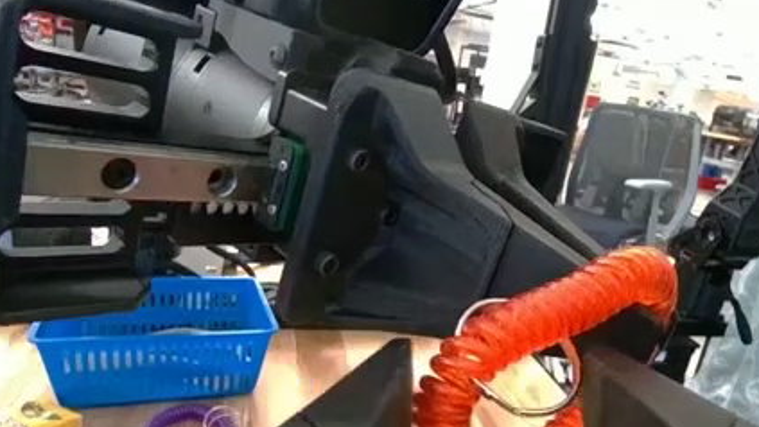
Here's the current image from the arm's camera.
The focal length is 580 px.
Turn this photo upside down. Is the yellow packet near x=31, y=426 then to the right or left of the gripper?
Right.
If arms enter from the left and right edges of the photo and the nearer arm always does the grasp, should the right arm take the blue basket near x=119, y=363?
No.
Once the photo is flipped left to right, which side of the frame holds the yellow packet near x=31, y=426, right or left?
Right.
